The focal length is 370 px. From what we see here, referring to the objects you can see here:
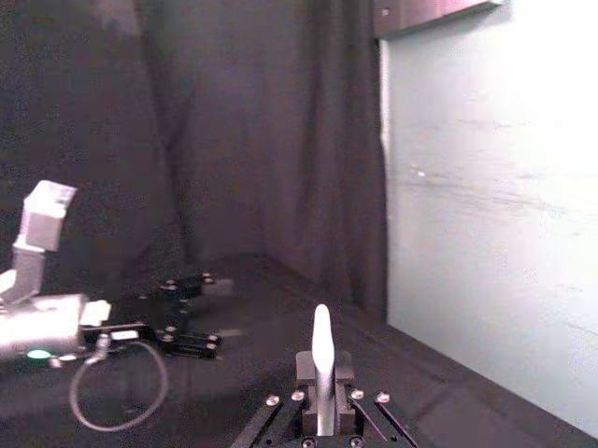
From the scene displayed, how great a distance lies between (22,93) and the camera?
0.640 metres

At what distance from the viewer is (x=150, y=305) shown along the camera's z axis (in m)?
0.385

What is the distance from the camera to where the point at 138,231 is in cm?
78.5

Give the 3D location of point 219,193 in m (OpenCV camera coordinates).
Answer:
(-0.181, -0.071, 0.842)

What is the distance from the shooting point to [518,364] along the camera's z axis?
70.7cm

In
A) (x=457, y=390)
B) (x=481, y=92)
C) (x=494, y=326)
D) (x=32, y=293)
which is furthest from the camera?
(x=494, y=326)

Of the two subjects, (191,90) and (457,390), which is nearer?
(457,390)

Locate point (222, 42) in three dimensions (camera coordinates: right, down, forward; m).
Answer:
(-0.155, -0.373, 0.748)

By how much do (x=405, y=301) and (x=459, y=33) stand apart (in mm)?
605

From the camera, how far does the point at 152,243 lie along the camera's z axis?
80.5 cm

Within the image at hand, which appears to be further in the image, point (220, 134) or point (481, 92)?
point (220, 134)

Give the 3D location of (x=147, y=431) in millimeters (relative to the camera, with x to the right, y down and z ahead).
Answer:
(-158, 217, 381)

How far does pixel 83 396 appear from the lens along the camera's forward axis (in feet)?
1.420

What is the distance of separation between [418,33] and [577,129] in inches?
14.18

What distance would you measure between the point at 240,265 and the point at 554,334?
0.622 metres

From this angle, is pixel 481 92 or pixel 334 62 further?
pixel 334 62

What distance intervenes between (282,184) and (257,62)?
273mm

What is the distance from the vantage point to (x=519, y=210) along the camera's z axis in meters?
0.650

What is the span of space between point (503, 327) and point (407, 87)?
1.749 ft

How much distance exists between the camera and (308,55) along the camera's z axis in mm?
802

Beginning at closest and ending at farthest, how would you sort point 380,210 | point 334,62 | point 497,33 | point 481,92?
point 497,33, point 481,92, point 334,62, point 380,210

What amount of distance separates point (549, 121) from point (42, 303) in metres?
0.728

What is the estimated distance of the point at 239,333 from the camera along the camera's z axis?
55.5 cm
